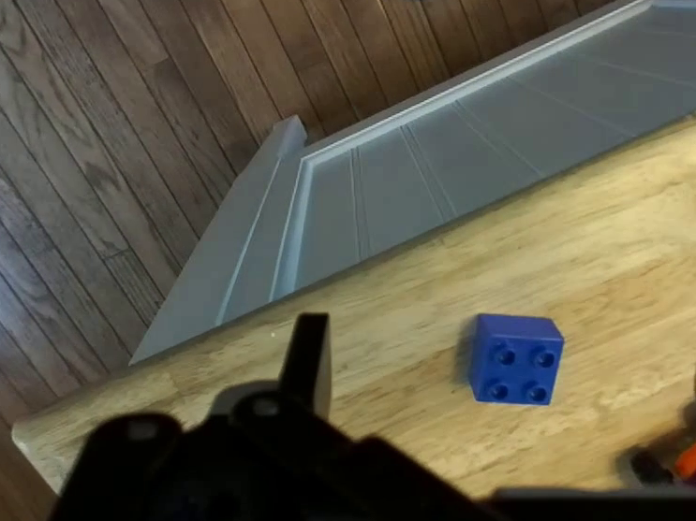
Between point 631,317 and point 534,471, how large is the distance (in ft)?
0.283

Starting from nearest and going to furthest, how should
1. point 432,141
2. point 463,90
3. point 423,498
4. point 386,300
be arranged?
point 423,498 → point 386,300 → point 432,141 → point 463,90

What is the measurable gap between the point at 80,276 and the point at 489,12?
0.841 meters

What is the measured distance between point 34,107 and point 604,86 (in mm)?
978

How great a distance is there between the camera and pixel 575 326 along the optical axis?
0.288m

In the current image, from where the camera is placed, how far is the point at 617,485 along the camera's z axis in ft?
1.050

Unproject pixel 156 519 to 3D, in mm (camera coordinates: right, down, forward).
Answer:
(-25, 35, 94)

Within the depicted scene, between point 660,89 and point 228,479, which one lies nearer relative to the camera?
point 228,479

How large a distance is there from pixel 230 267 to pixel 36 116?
864mm

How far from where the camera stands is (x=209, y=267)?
19.01 inches

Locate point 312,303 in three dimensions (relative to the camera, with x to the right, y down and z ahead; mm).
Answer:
(-14, 18, 286)

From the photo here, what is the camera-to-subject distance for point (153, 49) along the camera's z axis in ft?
3.672

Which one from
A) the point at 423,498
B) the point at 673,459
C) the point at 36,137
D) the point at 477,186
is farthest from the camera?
the point at 36,137

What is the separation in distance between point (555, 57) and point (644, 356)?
1.471ft

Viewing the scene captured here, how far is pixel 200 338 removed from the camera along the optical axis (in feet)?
0.961

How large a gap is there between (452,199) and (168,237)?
2.945 feet

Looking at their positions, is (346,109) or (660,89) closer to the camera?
(660,89)

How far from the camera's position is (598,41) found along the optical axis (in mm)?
643

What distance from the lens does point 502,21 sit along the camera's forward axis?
1095 millimetres

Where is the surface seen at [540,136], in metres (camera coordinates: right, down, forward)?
(0.129, -0.083, 0.452)

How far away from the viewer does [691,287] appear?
0.283 m

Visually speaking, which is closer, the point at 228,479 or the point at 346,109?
the point at 228,479

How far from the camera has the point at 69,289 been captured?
4.158ft
